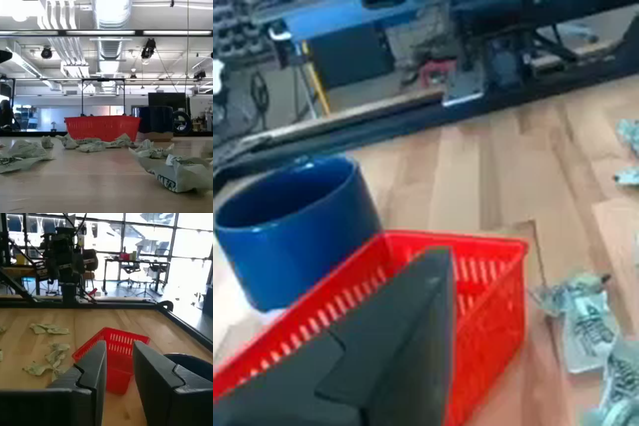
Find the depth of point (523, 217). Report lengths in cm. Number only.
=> 49.9
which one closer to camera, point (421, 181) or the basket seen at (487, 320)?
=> basket seen at (487, 320)
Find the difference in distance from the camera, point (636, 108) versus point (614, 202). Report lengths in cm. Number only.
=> 12.3
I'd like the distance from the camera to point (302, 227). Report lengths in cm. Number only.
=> 41.9
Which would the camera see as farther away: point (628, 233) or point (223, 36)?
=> point (223, 36)
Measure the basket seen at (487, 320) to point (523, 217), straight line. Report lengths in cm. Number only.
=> 17.6
